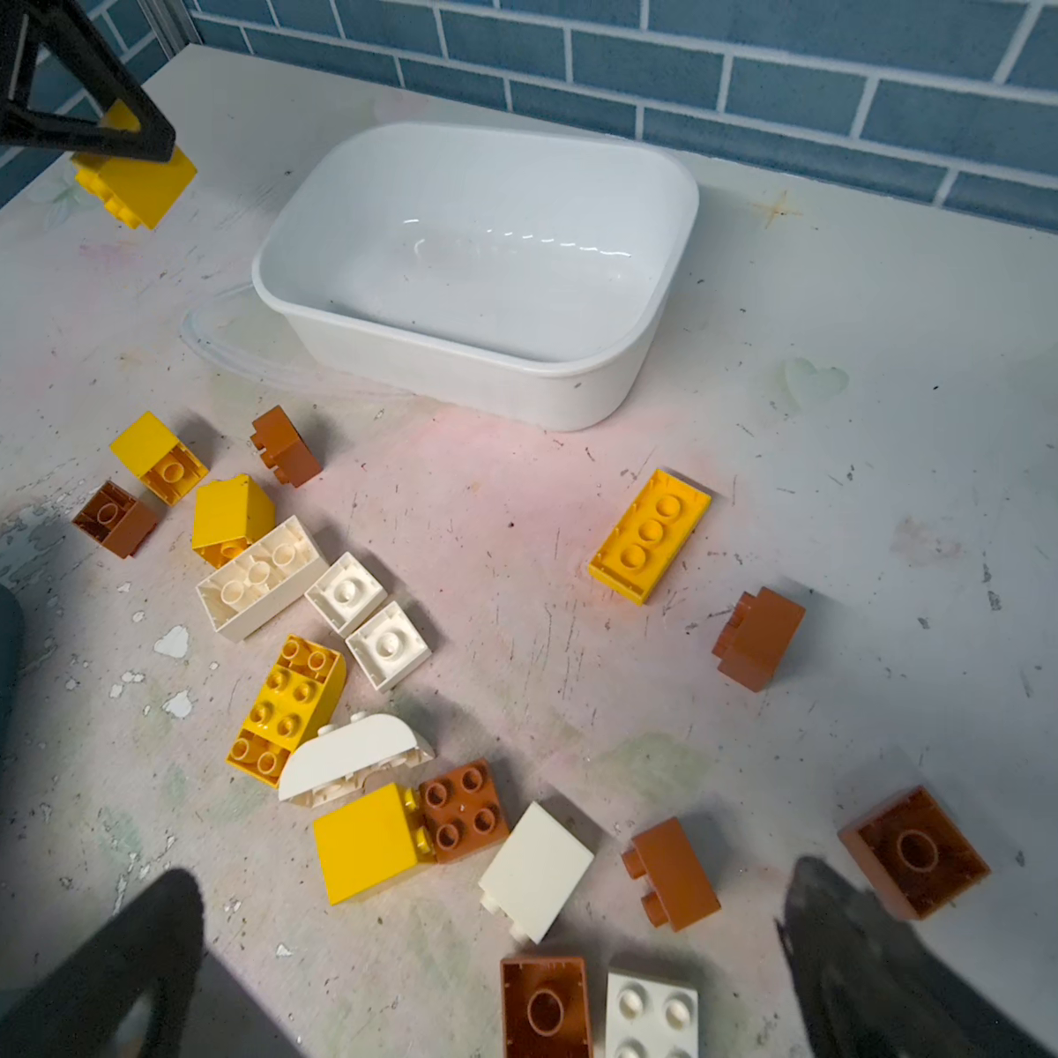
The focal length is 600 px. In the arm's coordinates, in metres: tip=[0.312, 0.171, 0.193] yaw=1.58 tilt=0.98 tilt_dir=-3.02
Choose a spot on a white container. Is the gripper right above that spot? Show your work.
White container: pixel (470, 258)
Going straight down, the gripper lands at: (547, 898)
Error right in the image ~ -0.031 m
Error up in the image ~ 0.373 m
Image right, in the arm's axes = (cos(yaw), sin(yaw)) = (cos(1.58), sin(1.58)) = (-0.009, 1.000)
Image up, in the arm's axes = (-sin(yaw), cos(yaw)) = (-1.000, -0.009)
Move = error right * image right + error up * image up = -0.031 * (-0.009, 1.000) + 0.373 * (-1.000, -0.009) = (-0.373, -0.034) m
Target = tip + move = (0.312, 0.171) + (-0.373, -0.034) = (-0.061, 0.137) m
Length of the move = sqrt((-0.373)**2 + (-0.034)**2) = 0.375 m
Lined up (within 0.02 m)? 0.375 >= 0.02, so no
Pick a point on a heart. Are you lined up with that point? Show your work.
Heart: pixel (811, 383)
Going straight down, the gripper lands at: (547, 898)
Error right in the image ~ 0.163 m
Error up in the image ~ 0.238 m
Image right, in the arm's axes = (cos(yaw), sin(yaw)) = (cos(1.58), sin(1.58)) = (-0.009, 1.000)
Image up, in the arm's axes = (-sin(yaw), cos(yaw)) = (-1.000, -0.009)
Move = error right * image right + error up * image up = 0.163 * (-0.009, 1.000) + 0.238 * (-1.000, -0.009) = (-0.239, 0.161) m
Target = tip + move = (0.312, 0.171) + (-0.239, 0.161) = (0.073, 0.332) m
Length of the move = sqrt((-0.239)**2 + 0.161**2) = 0.288 m
Lined up (within 0.02 m)? 0.288 >= 0.02, so no
